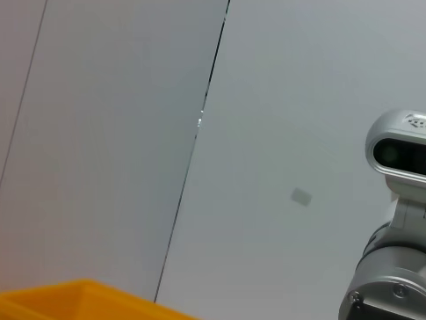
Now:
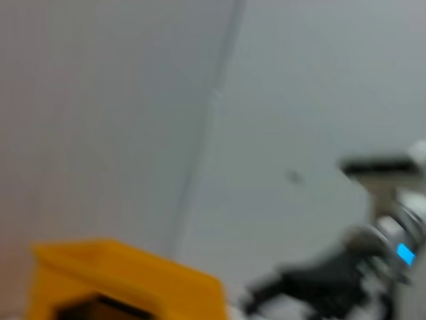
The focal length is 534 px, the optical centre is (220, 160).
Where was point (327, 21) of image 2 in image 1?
out of view
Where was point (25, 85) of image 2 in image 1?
out of view
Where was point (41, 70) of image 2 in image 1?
out of view
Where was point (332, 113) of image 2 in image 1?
[299, 77]
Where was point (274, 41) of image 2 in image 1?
out of view
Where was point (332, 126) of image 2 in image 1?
[299, 92]
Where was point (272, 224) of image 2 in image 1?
[225, 204]
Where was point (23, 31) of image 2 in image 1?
out of view
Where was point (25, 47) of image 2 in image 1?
out of view
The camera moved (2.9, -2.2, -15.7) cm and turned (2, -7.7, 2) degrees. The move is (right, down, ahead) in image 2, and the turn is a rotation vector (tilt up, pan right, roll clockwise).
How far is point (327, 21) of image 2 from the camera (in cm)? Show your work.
Match in image 1: out of view, so can't triangulate
Depth by eye ≈ 102.2 cm
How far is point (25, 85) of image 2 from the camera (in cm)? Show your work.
Match in image 1: out of view, so can't triangulate
Depth by eye ≈ 62.8 cm
